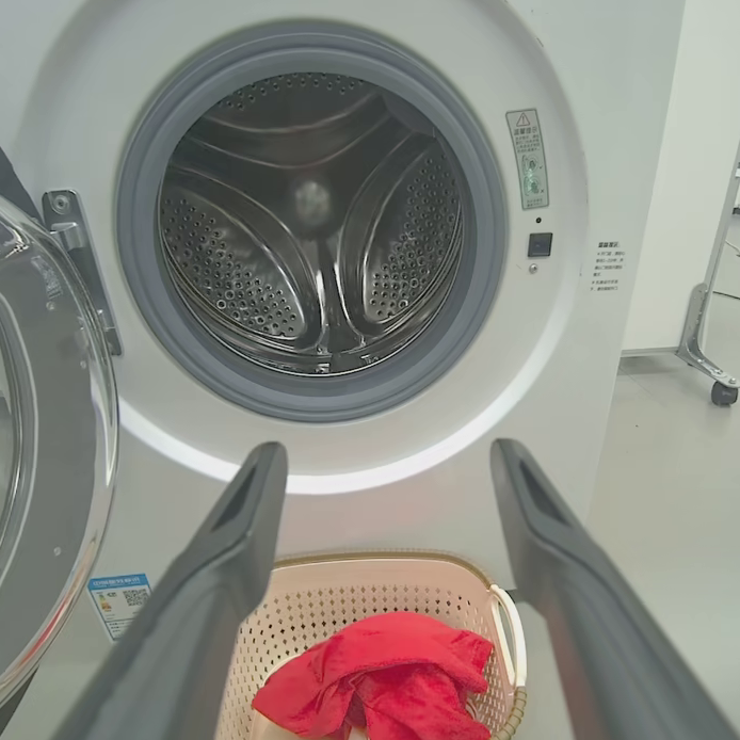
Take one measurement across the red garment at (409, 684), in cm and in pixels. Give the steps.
Real span: about 19.1 cm
Edge pixels: (267, 681), (487, 687)
Span in the image = sqrt((487 - 267)^2 + (687 - 681)^2) = 220 px
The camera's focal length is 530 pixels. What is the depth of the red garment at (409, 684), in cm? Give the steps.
Depth = focal length * real span / span in the image = 530 * 19.1 / 220 = 46.0 cm
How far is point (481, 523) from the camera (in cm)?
57.4
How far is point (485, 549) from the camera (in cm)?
59.3
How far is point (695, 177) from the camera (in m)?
1.035
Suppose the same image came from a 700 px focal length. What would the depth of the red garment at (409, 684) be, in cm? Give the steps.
Depth = focal length * real span / span in the image = 700 * 19.1 / 220 = 60.8 cm
